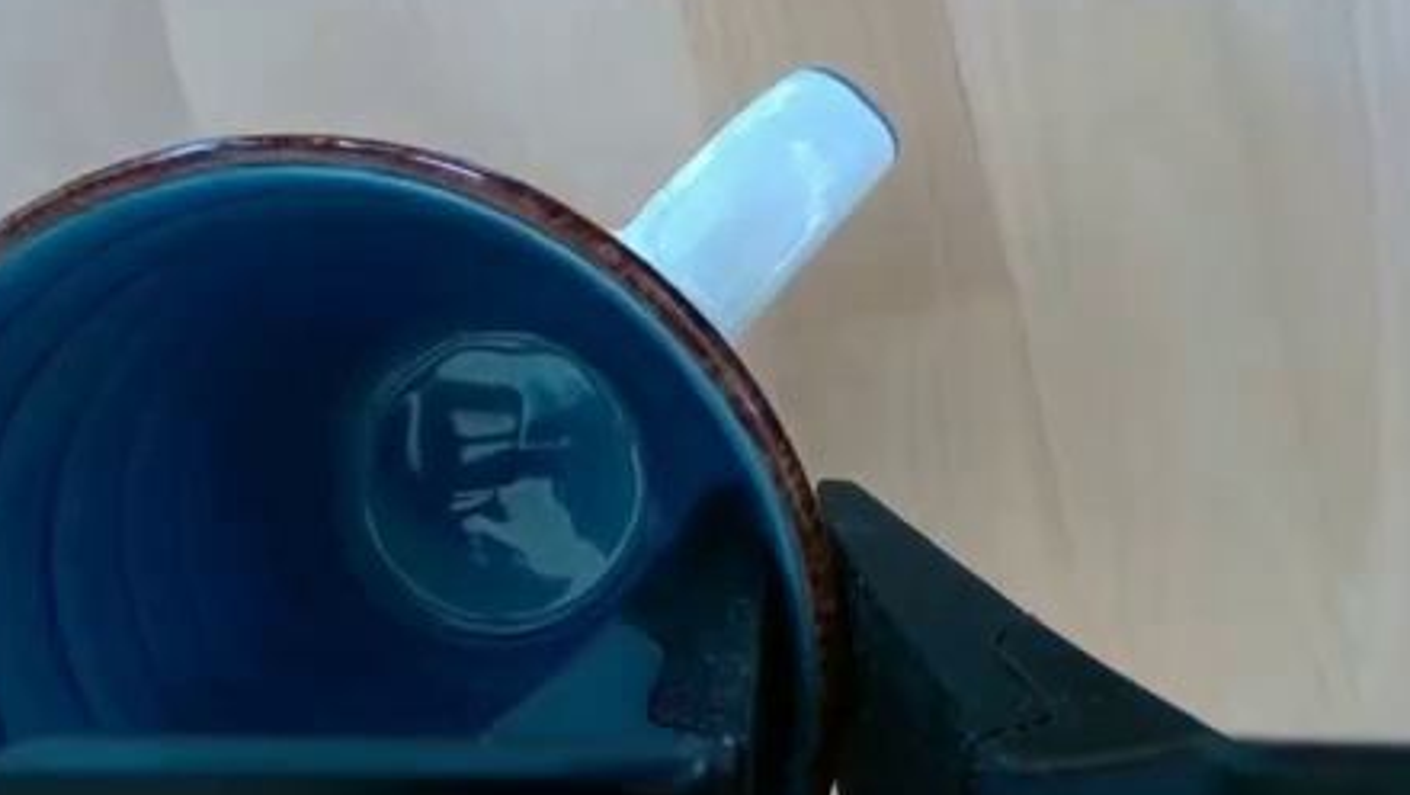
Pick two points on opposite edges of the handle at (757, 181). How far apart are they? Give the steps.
Real size ≈ 1.6 cm
Endpoints: (713, 140), (823, 242)
Apparent size = sqrt((823 - 713)^2 + (242 - 140)^2) = 150 px
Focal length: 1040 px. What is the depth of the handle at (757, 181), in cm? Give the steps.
Depth = focal length * real size / apparent size = 1040 * 1.6 / 150 = 11.1 cm
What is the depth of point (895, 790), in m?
0.073
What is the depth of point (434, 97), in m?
0.192
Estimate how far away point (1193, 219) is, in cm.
19.0
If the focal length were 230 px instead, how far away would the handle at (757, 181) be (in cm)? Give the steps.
Depth = focal length * real size / apparent size = 230 * 1.6 / 150 = 2.5 cm
